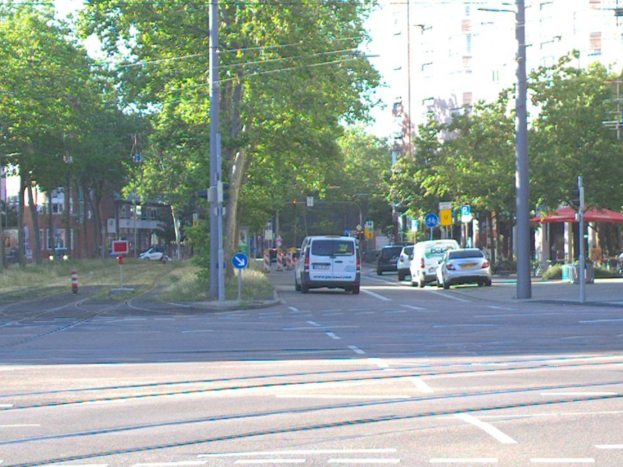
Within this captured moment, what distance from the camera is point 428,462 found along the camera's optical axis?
52.7 feet

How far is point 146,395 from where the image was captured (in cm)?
2408

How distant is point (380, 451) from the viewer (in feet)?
55.4

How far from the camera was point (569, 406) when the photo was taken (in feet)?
71.2

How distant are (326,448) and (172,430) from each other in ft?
8.06

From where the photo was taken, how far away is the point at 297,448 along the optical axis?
1734 cm

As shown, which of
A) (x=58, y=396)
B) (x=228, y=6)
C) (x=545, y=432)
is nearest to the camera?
(x=545, y=432)

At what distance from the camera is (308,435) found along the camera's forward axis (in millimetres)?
18673

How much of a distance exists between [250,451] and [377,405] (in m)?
4.46

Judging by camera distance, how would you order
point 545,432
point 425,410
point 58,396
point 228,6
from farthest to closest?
point 228,6
point 58,396
point 425,410
point 545,432

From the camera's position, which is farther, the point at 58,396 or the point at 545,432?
the point at 58,396

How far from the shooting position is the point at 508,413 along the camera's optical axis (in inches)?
810

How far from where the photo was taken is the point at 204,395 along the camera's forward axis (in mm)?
23750

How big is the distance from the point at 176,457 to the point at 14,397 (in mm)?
7436

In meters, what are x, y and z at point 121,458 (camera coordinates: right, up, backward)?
(-1.44, -1.69, -16.94)

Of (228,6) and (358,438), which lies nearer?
(358,438)

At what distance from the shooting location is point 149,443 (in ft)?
59.6

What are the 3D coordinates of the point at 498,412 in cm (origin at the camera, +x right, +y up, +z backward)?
(179, -170, -2131)

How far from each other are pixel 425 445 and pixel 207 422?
3.43 m

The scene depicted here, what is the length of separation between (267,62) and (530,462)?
52.0 metres

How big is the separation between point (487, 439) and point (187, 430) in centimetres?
293

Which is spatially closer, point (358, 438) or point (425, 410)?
point (358, 438)

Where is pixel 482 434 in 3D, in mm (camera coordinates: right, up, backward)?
(1403, -1642, -18246)
